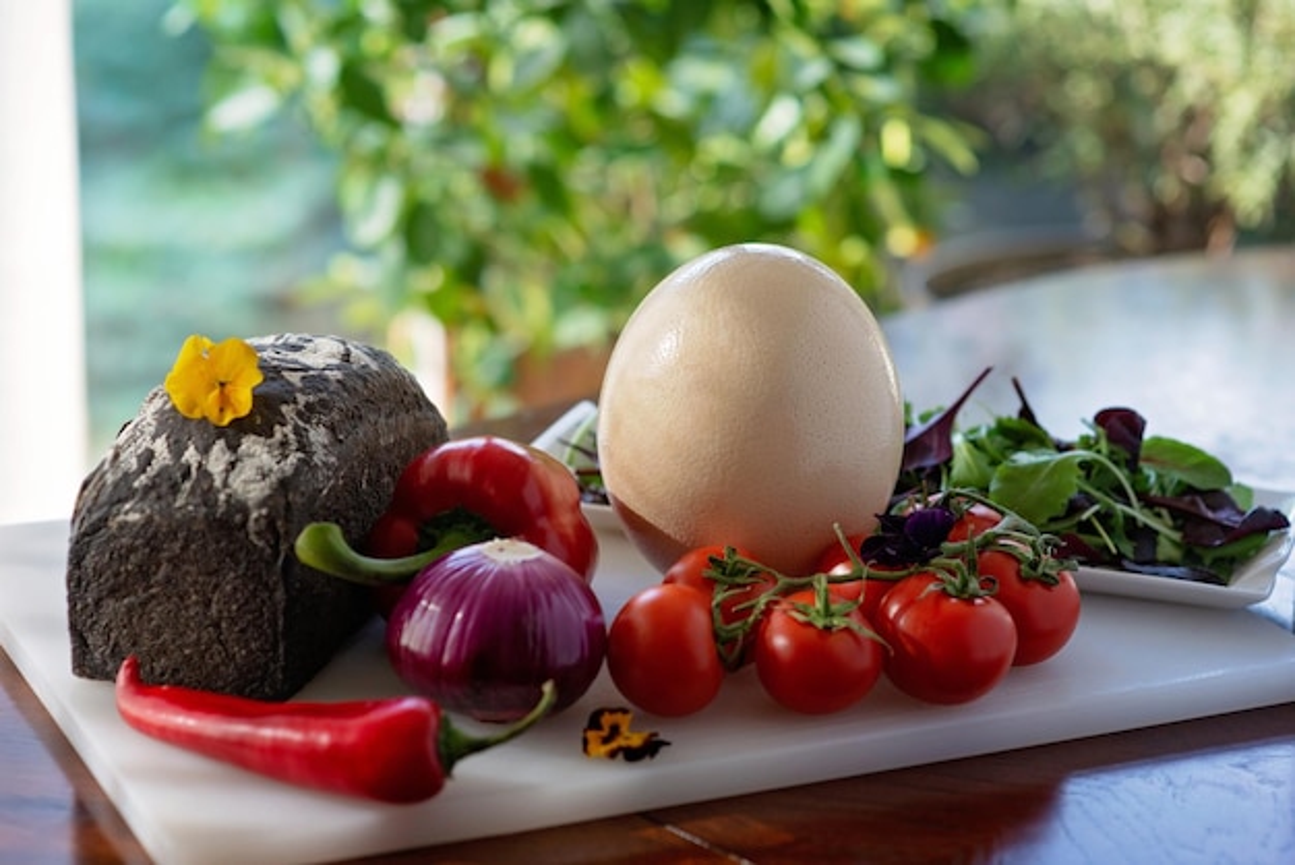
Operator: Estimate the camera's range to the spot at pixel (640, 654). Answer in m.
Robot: 0.964
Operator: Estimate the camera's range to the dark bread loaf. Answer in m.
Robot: 0.983
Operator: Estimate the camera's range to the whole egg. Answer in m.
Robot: 1.049
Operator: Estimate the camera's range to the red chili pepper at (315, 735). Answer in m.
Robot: 0.913
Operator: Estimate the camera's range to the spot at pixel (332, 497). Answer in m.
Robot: 1.026
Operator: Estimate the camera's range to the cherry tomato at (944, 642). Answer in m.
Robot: 0.967
